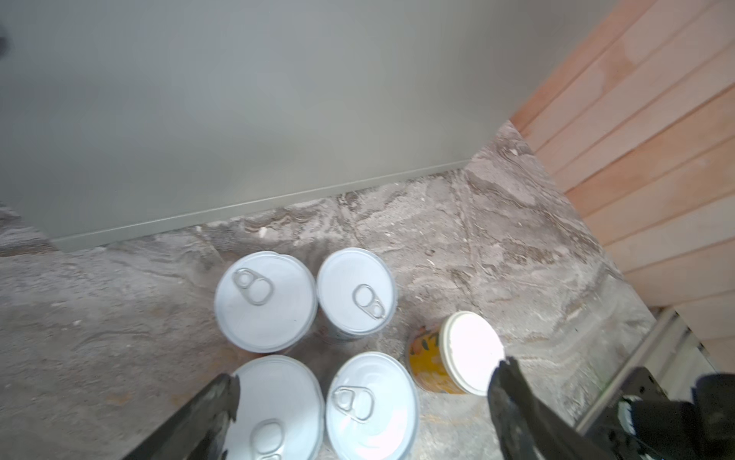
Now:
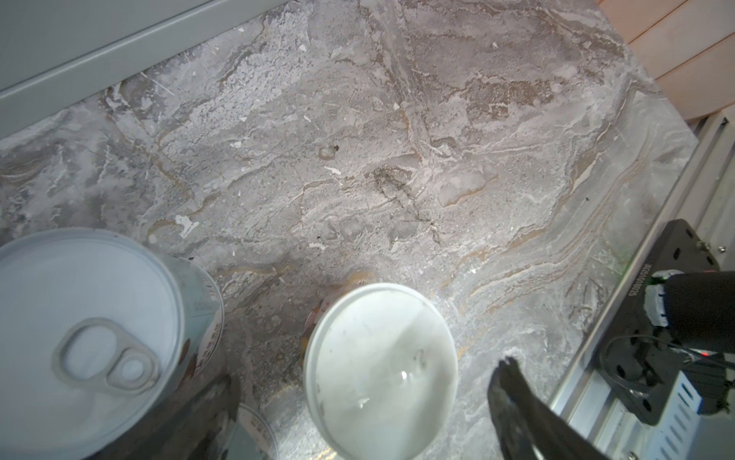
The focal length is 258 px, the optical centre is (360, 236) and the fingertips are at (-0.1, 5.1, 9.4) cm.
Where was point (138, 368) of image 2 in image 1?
[378, 310]
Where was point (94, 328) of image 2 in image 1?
[364, 288]
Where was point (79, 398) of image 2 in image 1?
[359, 312]
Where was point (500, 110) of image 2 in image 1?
[522, 259]
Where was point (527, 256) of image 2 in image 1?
[536, 351]
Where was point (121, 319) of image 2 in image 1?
[373, 288]
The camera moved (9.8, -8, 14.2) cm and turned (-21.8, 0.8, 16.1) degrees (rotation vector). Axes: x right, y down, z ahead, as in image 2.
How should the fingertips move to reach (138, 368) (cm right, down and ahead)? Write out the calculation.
Match in image 1: (378, 310)
Lens distortion: small
With the camera's turn undone = (378, 310) rotated by (21.8, -0.8, -16.1) degrees = (380, 204)
Parallax in x = 380 - 138 = 242 px
Pixels from centre = 380 - 360 = 20 px
Depth = (focal length * move right - pixels from centre * move ahead) / parallax = (258 * 9.8 - 20 * 14.2) / 242 = (2528.4 - 284) / 242 = 2244.4 / 242 = 9.3 cm
Right of the camera ≈ -8.0 cm
Down from the camera ≈ 4.4 cm
From the fingertips = (right, down, depth) - fingertips = (-8.0, 4.4, 9.3) - (-0.1, 5.1, 9.4) = (-7.9, -0.7, -0.1) cm
Between the fingers? no
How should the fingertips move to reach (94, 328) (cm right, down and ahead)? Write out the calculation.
Match in image 1: (364, 288)
Lens distortion: small
With the camera's turn undone = (364, 288) rotated by (21.8, -0.8, -16.1) degrees = (361, 187)
Parallax in x = 361 - 94 = 267 px
Pixels from centre = 361 - 360 = 1 px
Depth = (focal length * move right - pixels from centre * move ahead) / parallax = (258 * 9.8 - 1 * 14.2) / 267 = (2528.4 - 14.2) / 267 = 2514.2 / 267 = 9.4 cm
Right of the camera ≈ -9.8 cm
Down from the camera ≈ 3.1 cm
From the fingertips = (right, down, depth) - fingertips = (-9.8, 3.1, 9.4) - (-0.1, 5.1, 9.4) = (-9.7, -2.0, 0.0) cm
Between the fingers? no
